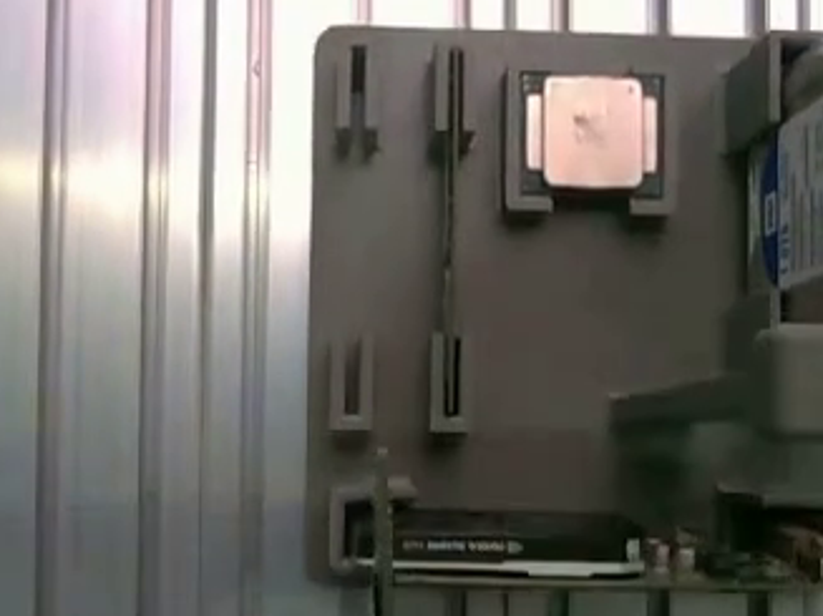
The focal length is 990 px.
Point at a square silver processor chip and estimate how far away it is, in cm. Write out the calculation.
Location: (595, 129)
Endpoints: (597, 76), (597, 189)
Apparent size = 189 - 76 = 113 px
Physical size ~ 4.4 cm
Distance = focal length * physical size / apparent size = 990 * 4.4 / 113 = 38.5 cm
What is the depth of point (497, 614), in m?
0.386
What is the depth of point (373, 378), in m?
0.377
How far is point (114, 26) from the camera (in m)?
0.388
